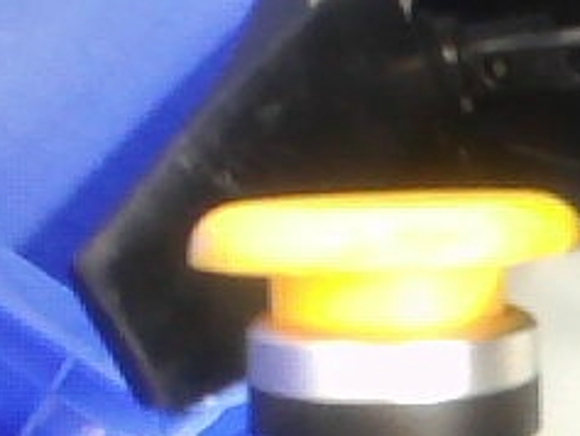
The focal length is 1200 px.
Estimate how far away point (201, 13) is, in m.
0.593
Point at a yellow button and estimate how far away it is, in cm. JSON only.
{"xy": [405, 263], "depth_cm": 9.4}
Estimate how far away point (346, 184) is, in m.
0.161
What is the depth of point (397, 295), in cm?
9.7
